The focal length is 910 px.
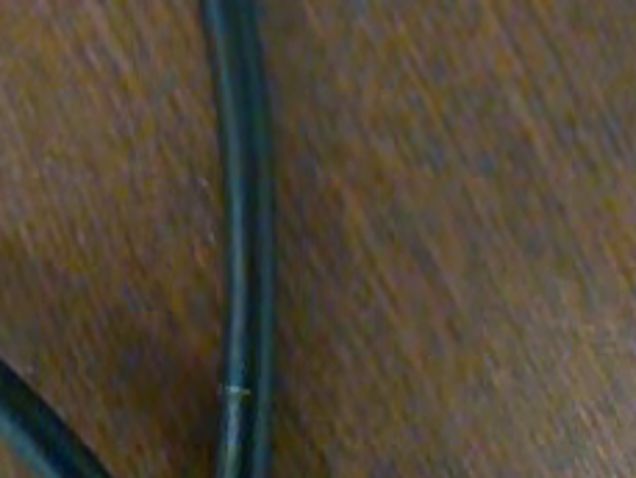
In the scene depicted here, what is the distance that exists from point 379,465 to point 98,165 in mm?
45

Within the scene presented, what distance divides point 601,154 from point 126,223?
0.053 meters

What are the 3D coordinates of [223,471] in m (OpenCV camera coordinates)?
(-0.010, 0.023, 0.089)

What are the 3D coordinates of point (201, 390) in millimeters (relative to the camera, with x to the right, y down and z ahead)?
(-13, 16, 96)

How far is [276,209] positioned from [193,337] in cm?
1.6

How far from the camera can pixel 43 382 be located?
93mm

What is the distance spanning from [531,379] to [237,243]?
0.119ft

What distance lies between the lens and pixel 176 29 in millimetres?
98

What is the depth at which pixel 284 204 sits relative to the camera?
9.9 centimetres

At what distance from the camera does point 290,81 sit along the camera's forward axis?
9.9 cm

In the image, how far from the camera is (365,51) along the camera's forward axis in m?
0.101

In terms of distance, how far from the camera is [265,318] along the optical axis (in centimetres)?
9.4

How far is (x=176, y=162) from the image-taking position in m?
0.098

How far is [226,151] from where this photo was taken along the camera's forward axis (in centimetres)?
9.5

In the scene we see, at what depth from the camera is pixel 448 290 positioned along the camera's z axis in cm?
10.1

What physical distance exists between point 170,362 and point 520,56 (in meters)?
0.051

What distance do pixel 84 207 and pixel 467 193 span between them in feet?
0.137

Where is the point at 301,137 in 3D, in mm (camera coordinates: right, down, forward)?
(-2, -11, 99)
